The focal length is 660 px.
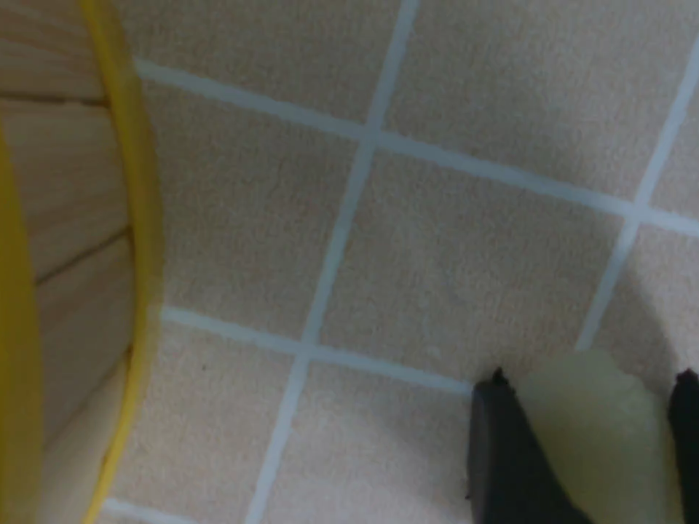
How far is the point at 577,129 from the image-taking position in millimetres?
121

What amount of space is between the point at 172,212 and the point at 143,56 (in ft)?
0.088

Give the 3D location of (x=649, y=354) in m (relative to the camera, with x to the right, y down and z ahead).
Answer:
(0.058, 0.018, 0.131)

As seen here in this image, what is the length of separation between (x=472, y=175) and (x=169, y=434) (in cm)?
7.5

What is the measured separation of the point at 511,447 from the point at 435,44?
68 millimetres

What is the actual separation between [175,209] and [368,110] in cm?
3.9

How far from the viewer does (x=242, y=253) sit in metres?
0.120

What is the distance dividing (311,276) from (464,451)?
0.047 m

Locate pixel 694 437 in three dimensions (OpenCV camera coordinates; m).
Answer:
(0.057, 0.029, 0.112)

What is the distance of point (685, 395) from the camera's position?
0.115 metres

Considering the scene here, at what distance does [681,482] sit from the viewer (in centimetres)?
11.6

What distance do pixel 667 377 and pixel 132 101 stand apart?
112 mm

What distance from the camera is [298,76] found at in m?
0.114

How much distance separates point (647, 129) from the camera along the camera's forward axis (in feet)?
0.402

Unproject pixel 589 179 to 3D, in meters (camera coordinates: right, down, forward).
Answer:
(0.044, -0.015, 0.123)

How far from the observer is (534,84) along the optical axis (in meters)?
0.119

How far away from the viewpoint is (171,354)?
122mm

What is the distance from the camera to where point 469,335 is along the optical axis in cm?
12.7
